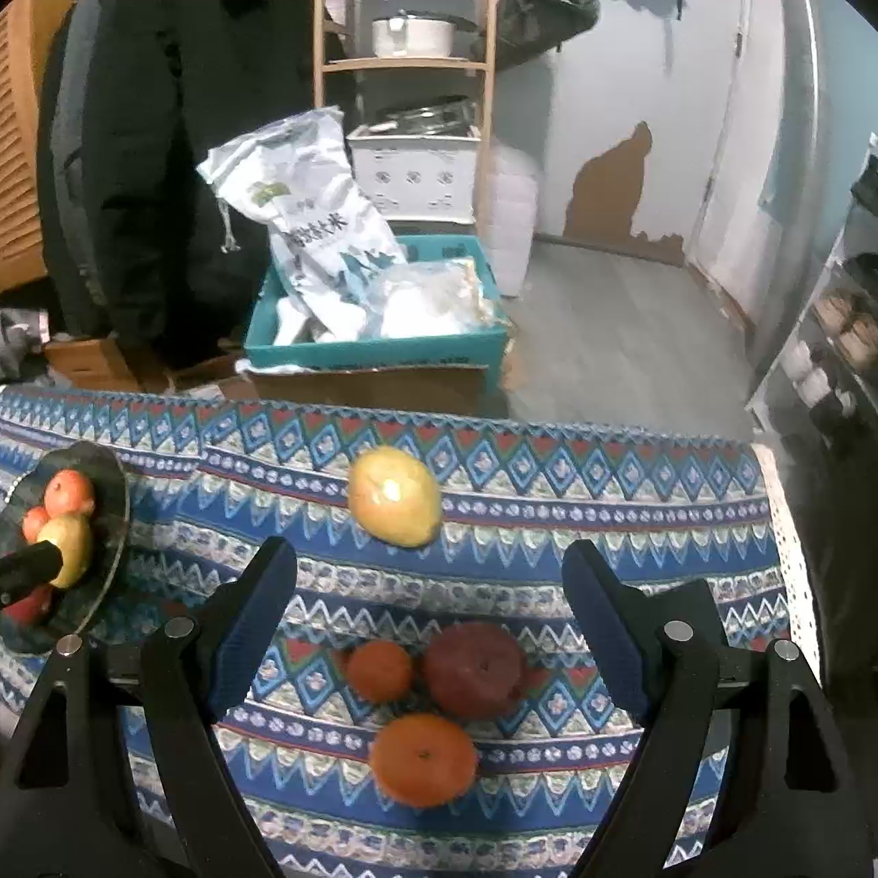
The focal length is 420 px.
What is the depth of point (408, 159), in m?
0.585
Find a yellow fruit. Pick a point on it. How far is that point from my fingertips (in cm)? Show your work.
Where the fingertips would meet: pixel (431, 552), depth: about 12.9 cm
Yellow fruit: pixel (395, 501), depth: about 29.7 cm
Ahead = object depth - fingertip depth = 29.7 - 12.9 = 16.8 cm
Right of the fingertips: about -2.4 cm
Down from the fingertips: about 1.0 cm
Total distance = sqrt(ahead^2 + right^2 + down^2) = sqrt(16.8^2 + (-2.4)^2 + 1.0^2) = 17.0 cm
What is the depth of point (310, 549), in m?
0.327
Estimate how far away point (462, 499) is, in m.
0.358
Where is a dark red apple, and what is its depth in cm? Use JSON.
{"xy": [473, 666], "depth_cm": 23.0}
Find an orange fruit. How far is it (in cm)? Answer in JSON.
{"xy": [421, 757], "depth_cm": 18.9}
